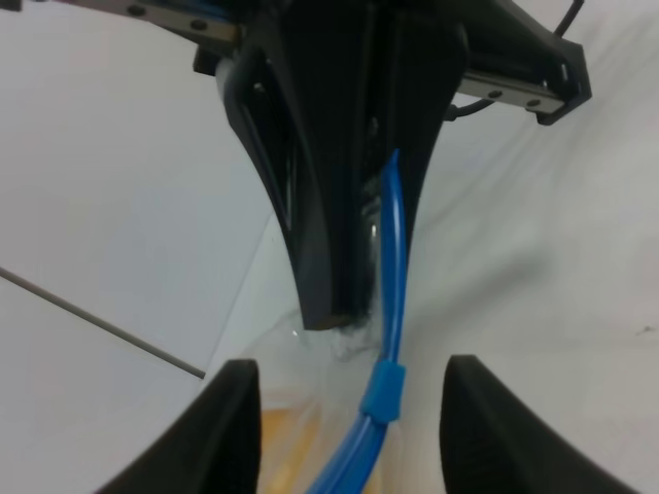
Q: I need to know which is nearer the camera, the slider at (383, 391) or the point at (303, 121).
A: the slider at (383, 391)
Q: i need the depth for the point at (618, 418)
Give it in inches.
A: 8.2 inches
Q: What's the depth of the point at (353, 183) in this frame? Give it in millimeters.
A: 139 millimeters
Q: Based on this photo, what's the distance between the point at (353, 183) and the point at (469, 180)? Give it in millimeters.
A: 232 millimeters
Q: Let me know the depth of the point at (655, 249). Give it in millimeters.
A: 231 millimeters
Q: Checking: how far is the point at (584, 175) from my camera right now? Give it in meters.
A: 0.282 meters
